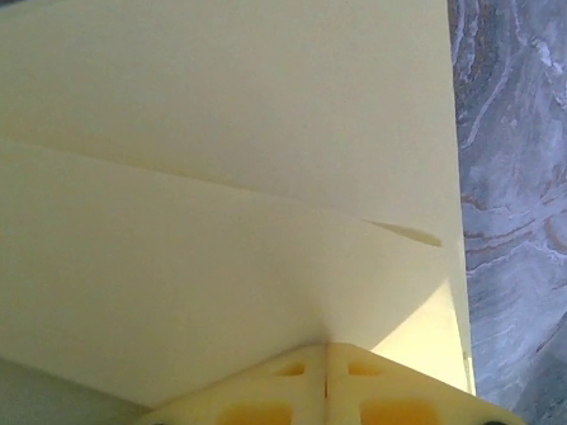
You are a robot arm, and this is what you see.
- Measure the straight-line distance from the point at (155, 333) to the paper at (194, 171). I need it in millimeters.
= 23
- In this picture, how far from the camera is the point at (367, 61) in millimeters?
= 76
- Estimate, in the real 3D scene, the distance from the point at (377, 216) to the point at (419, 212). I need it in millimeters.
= 12
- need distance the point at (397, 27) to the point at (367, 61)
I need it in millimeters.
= 8
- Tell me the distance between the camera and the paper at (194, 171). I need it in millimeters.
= 66
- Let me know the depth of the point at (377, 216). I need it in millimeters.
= 90
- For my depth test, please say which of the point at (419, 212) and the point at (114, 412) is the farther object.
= point at (419, 212)
